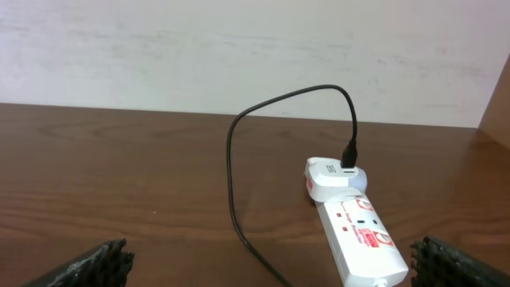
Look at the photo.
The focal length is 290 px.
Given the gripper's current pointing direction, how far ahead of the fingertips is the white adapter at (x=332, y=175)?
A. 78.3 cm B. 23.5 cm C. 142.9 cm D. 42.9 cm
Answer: B
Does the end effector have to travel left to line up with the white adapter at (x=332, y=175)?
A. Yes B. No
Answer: B
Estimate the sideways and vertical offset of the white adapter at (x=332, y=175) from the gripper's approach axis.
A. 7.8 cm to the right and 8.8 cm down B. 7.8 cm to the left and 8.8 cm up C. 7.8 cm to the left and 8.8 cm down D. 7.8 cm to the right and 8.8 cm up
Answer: A
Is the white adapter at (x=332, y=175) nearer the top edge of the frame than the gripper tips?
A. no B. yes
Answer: B
